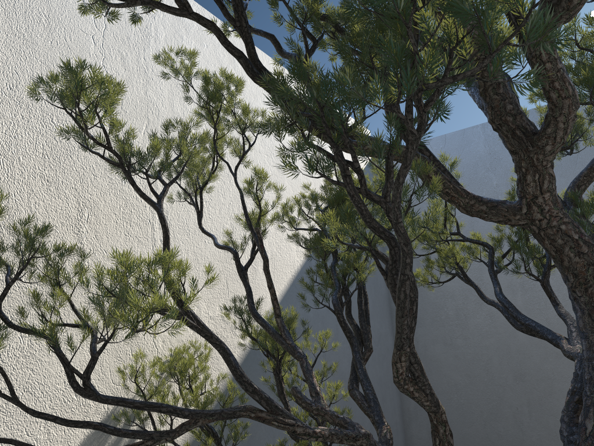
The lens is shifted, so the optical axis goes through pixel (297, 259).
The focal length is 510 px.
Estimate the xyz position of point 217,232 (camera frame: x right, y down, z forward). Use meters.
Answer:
(-0.43, -0.15, 2.78)

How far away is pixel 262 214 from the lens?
1.92 metres

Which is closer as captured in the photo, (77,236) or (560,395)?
(77,236)

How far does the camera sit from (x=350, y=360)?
384cm

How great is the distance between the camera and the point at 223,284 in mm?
2750

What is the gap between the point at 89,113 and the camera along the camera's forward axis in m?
1.25

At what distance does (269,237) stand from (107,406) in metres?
1.48

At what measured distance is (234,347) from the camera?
8.99 feet

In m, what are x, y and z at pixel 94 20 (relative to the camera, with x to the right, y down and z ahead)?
(-0.91, -1.07, 2.29)

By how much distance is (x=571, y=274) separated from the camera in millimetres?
1351

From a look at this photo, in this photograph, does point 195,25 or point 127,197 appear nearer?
point 127,197

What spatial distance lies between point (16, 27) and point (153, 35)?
0.76 m

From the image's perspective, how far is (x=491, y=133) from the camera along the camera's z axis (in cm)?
433

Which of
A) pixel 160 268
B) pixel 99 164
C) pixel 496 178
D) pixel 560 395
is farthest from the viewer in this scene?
pixel 496 178

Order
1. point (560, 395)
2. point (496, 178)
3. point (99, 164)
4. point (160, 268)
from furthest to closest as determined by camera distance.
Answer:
1. point (496, 178)
2. point (560, 395)
3. point (99, 164)
4. point (160, 268)

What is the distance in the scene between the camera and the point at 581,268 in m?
1.33

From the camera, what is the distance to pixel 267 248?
3150mm

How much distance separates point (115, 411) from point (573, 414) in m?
1.63

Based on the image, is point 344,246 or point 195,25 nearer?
point 344,246

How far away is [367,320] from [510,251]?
655 mm

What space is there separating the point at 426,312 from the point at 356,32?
360 cm

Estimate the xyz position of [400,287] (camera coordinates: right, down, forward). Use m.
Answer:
(0.21, 0.05, 1.02)

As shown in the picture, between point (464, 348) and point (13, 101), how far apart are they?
365 cm
